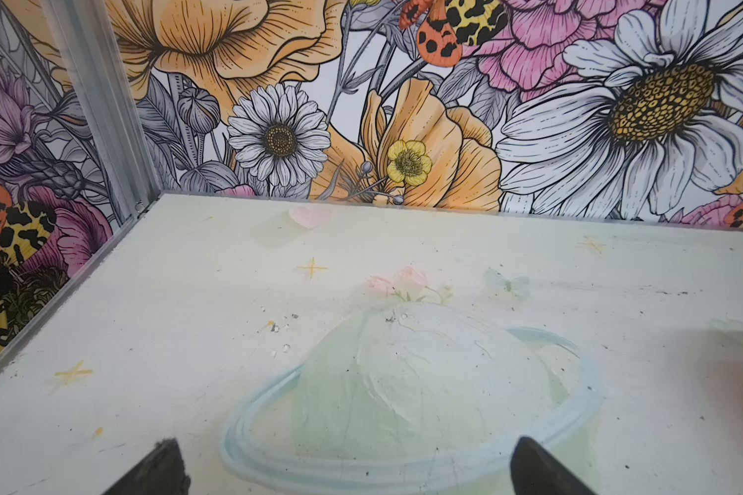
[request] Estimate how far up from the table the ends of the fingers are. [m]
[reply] The drop is 0.112 meters.
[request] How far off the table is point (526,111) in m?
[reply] It's 0.112 meters up.
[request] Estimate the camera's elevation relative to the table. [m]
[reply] The camera is at 0.211 meters.
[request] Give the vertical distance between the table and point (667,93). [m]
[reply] It's 0.139 meters up.
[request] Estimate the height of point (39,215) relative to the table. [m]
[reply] Its height is 0.031 meters.
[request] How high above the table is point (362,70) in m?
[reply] It's 0.139 meters up.
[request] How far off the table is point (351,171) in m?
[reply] Its height is 0.028 meters.
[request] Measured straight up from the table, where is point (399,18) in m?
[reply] Its height is 0.187 meters.
